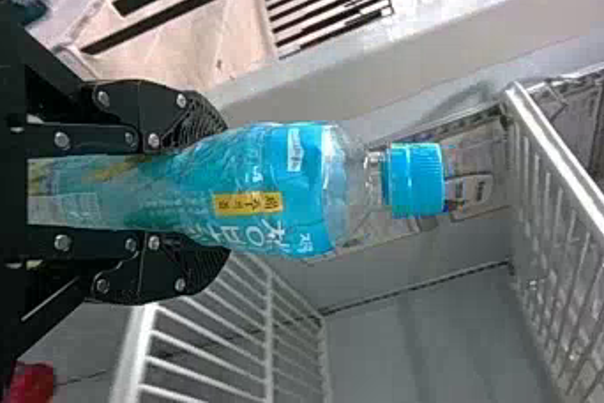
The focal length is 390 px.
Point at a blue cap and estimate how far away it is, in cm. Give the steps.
Location: (414, 170)
Edges: (414, 144), (414, 214)
Span in the image = 214 - 144 = 70 px
True span ≈ 2.1 cm
Distance from the camera = focal length * true span / span in the image = 390 * 2.1 / 70 = 11.7 cm
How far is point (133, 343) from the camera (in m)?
0.235
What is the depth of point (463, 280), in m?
0.542
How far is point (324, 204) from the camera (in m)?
0.110
